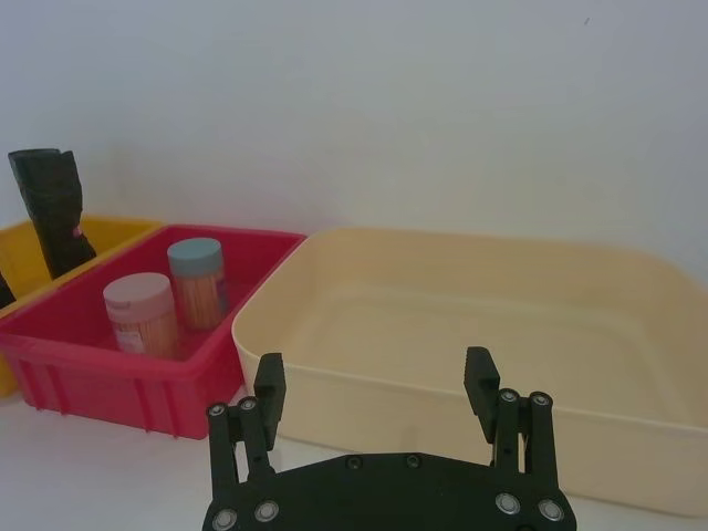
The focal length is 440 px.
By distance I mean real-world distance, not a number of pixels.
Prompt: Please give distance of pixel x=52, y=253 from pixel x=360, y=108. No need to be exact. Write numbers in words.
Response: Three hundred sixty-two millimetres.

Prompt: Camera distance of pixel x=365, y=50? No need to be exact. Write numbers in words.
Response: Four hundred nineteen millimetres.

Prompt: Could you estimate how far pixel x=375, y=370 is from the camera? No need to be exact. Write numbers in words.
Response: Three hundred eighty-eight millimetres.

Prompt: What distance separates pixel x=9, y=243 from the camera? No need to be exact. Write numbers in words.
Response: Five hundred five millimetres.

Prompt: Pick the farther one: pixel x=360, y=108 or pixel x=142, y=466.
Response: Pixel x=360, y=108.

